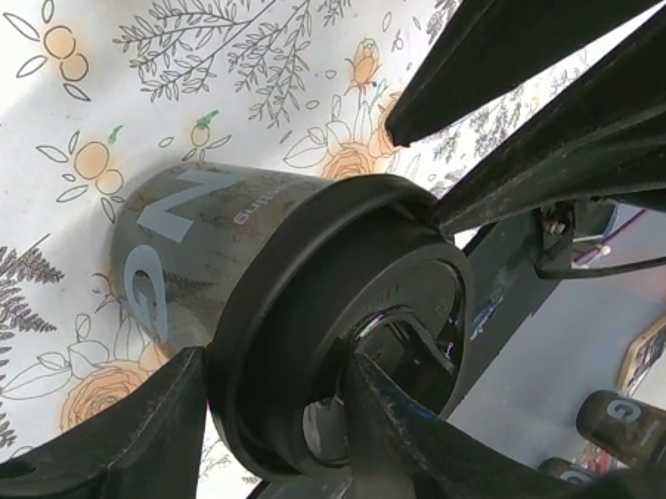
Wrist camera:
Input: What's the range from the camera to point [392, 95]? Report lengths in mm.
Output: Somewhere near 288 mm.
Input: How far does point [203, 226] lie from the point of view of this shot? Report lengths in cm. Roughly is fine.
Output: About 16 cm.
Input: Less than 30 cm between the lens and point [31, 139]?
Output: Yes
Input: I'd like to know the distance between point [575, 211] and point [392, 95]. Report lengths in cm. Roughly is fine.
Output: 26 cm
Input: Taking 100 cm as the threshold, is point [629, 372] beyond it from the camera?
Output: No
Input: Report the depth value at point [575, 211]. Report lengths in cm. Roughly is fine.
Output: It's about 48 cm away.
